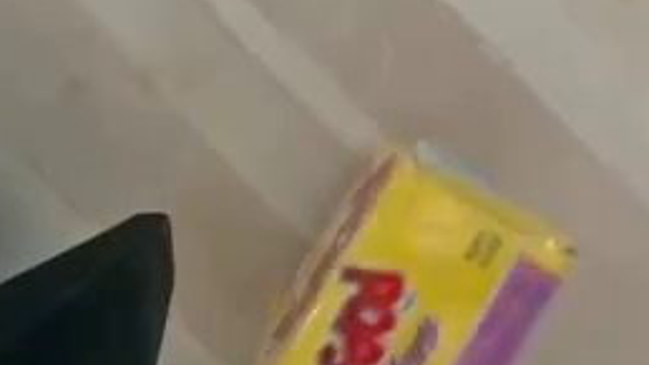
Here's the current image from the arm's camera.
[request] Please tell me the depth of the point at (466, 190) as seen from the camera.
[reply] ~6.5 inches
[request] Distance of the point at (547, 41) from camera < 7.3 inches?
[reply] nope
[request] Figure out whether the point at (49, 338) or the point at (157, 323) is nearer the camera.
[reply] the point at (49, 338)
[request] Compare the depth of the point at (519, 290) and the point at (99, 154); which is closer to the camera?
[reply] the point at (519, 290)
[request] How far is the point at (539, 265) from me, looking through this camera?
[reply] ~6.4 inches
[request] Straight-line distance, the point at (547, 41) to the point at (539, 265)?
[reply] ~5.6 inches
